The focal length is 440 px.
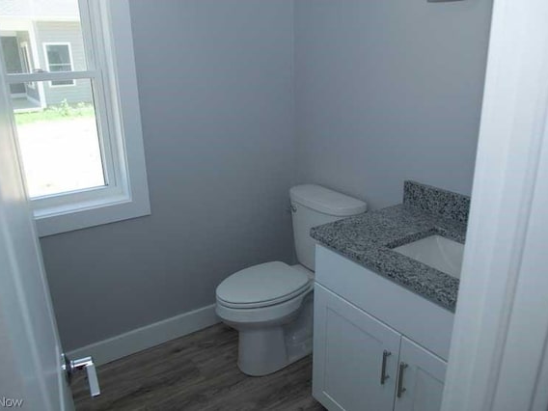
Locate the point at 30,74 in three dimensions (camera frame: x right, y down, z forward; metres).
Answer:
(-1.05, -0.56, 1.90)

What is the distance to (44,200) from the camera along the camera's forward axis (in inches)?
80.6

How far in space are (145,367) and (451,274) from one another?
1584mm

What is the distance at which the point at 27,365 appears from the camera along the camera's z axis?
1.44 feet

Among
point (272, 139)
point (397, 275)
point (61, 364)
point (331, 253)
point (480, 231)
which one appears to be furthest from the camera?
point (272, 139)

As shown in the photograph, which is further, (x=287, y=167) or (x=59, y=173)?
(x=287, y=167)

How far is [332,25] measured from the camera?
2.13 metres

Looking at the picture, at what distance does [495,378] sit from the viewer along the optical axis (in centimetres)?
68

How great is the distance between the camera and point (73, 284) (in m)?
2.11

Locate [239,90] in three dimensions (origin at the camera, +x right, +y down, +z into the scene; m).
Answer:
(-0.18, -0.61, 2.32)

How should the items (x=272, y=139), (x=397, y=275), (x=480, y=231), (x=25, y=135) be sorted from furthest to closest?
(x=272, y=139)
(x=25, y=135)
(x=397, y=275)
(x=480, y=231)

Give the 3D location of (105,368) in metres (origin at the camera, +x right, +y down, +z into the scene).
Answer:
(-0.87, 0.84, 2.28)

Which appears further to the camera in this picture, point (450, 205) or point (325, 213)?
point (325, 213)

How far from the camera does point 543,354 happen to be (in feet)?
2.13

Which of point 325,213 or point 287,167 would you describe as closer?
point 325,213

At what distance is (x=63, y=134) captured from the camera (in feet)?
6.77

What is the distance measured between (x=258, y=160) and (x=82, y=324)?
4.06 ft

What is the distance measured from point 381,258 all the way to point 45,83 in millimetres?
1625

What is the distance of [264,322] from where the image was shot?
2025 millimetres

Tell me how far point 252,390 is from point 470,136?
1485mm

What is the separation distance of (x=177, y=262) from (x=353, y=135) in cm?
115

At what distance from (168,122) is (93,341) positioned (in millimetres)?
1175

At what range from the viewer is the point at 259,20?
7.45ft
